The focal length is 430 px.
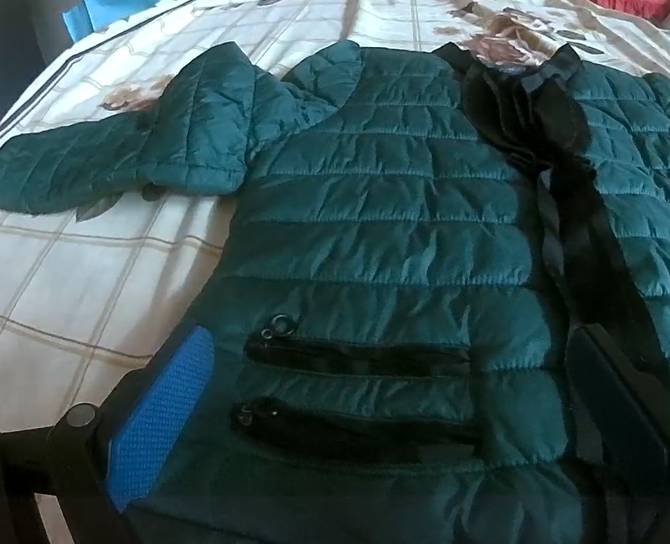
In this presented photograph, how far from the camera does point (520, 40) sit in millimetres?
488

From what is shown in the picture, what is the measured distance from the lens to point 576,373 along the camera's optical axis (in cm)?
9.7

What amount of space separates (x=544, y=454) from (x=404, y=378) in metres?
0.07

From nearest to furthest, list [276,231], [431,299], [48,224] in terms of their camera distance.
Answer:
[431,299] < [276,231] < [48,224]

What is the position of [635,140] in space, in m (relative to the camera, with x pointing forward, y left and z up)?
(0.306, -0.274, 0.114)

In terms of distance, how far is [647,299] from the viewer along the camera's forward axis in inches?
7.83

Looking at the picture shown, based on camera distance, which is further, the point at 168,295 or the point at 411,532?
the point at 168,295

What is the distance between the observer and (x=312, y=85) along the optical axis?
1.272 ft

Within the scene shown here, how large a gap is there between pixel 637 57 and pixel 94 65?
32.99 inches

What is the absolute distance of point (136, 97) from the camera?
48.5 cm

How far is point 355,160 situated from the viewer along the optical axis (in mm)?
298

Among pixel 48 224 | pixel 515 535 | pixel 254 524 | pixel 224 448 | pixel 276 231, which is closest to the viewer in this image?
pixel 515 535

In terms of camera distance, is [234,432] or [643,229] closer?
[234,432]

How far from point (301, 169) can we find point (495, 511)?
24.6 cm

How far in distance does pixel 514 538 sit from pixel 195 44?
27.74 inches

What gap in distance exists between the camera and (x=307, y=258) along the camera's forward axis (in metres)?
0.25

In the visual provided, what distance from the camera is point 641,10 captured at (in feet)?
2.31

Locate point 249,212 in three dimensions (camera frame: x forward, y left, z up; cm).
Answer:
(28.0, 5.7, 3.9)

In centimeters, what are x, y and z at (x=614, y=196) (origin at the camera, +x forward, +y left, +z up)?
(25.3, -19.8, 4.9)

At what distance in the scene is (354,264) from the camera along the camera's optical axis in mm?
241

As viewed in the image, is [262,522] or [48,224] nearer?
[262,522]

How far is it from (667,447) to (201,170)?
31.1 cm

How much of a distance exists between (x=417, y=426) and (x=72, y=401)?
215mm
